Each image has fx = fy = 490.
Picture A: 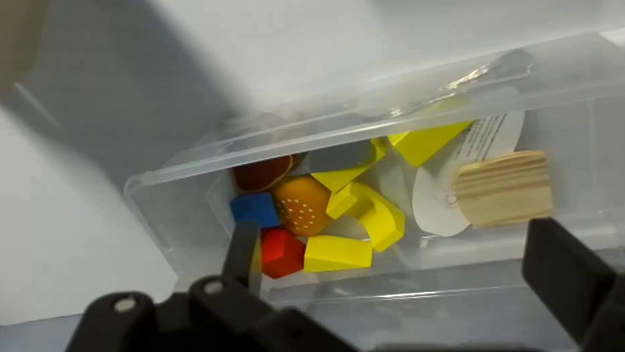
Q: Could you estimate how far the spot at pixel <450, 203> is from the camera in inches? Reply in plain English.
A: That's 16 inches.
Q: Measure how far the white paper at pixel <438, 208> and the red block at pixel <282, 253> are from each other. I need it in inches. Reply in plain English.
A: It comes to 5 inches.
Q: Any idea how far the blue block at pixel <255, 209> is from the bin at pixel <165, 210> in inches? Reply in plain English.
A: They're about 3 inches apart.
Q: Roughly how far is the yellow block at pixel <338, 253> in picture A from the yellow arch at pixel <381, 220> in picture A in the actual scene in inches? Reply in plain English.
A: 2 inches
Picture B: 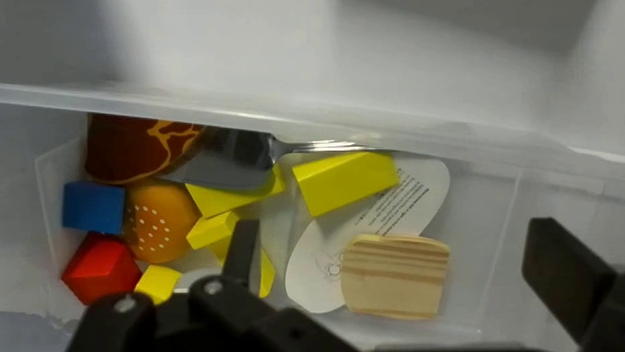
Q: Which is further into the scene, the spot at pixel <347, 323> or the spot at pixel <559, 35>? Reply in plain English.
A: The spot at pixel <347, 323>, it's more distant.
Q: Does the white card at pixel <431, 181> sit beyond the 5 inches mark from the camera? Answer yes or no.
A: yes
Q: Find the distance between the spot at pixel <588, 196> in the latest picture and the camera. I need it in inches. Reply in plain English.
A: About 13 inches.
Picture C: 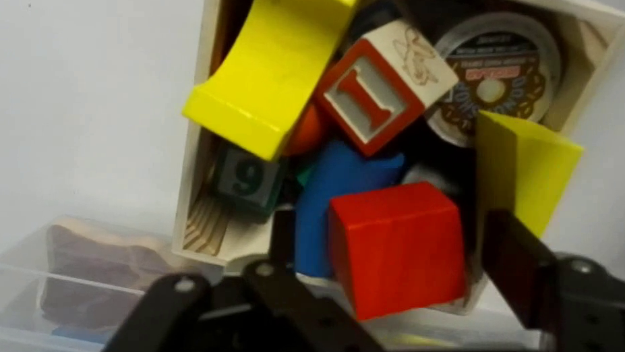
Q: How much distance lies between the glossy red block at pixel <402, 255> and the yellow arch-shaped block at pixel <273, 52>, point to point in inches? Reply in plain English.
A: Best guess: 3 inches.
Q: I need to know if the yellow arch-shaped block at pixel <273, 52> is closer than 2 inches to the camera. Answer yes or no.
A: no
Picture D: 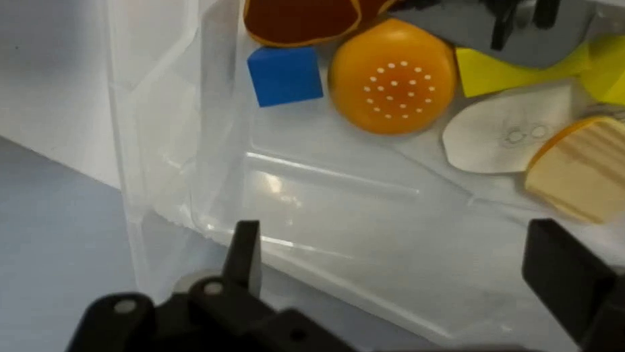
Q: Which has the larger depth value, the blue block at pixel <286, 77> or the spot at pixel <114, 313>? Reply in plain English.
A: It's the blue block at pixel <286, 77>.
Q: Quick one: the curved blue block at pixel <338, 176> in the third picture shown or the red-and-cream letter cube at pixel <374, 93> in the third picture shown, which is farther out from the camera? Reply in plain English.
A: The curved blue block, by depth.
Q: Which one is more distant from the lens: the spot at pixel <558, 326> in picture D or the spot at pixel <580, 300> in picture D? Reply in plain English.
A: I'd go with the spot at pixel <558, 326> in picture D.
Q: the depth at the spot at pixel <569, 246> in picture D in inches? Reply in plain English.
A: The depth is 5 inches.
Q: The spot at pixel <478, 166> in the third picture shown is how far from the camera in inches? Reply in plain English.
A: It's about 7 inches away.
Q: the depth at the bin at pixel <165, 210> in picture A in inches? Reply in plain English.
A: The bin at pixel <165, 210> in picture A sits about 14 inches away.
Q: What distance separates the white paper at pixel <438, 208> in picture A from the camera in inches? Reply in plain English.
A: That's 16 inches.
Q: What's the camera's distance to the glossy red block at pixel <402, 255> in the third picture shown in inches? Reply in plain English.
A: It's about 6 inches away.
